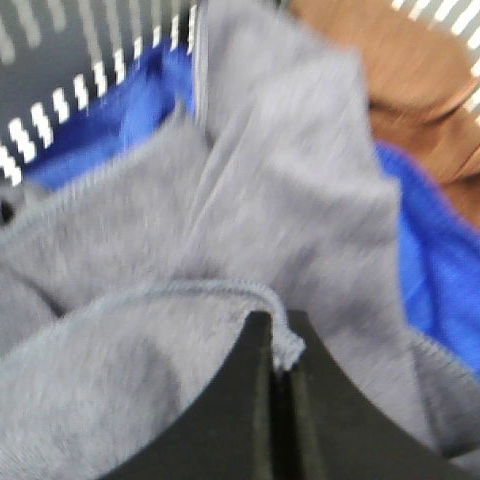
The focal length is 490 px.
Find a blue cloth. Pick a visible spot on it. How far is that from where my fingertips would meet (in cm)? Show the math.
Where the fingertips would meet: pixel (273, 348), depth ≈ 12.1 cm
Blue cloth: pixel (121, 119), depth ≈ 21.7 cm
Ahead = object depth - fingertip depth = 21.7 - 12.1 = 9.6 cm
Right of the fingertips ≈ -6.7 cm
Down from the fingertips ≈ -7.5 cm
Total distance = √(ahead² + right² + down²) = √(9.6² + (-6.7)² + (-7.5)²) = 13.9 cm
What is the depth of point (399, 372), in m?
0.209
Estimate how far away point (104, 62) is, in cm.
20.3
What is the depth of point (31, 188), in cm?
18.6
